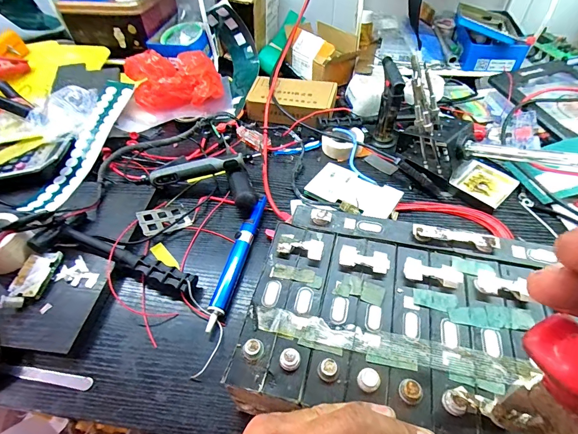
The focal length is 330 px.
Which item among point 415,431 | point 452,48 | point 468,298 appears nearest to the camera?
point 415,431

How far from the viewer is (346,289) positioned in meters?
0.276

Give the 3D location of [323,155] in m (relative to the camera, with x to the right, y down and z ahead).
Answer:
(0.057, -0.100, 0.545)

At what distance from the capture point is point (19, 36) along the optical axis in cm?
66.8

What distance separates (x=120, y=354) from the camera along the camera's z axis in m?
0.345

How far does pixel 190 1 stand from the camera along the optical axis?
0.745m

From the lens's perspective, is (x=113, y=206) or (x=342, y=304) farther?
(x=113, y=206)

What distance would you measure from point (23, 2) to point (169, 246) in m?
0.862

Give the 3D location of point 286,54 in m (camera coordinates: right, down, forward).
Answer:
(-0.006, -0.332, 0.678)

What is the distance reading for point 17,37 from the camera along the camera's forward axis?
2.170ft

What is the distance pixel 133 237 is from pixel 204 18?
451 millimetres

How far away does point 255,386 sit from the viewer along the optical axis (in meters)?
0.228

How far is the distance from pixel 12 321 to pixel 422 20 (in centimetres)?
82.8

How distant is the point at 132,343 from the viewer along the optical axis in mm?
351

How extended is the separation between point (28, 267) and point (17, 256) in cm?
2.2

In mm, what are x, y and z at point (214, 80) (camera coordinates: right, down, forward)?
(-136, -248, 602)

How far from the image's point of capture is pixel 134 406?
1.027 feet

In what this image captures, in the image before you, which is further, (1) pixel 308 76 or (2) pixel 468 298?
(1) pixel 308 76

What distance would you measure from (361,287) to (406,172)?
274 millimetres

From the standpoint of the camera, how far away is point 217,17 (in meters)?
0.650

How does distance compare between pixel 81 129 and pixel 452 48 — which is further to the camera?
pixel 452 48

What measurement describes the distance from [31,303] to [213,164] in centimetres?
26.7

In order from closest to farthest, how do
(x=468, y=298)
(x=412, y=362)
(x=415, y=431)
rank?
(x=415, y=431) < (x=412, y=362) < (x=468, y=298)
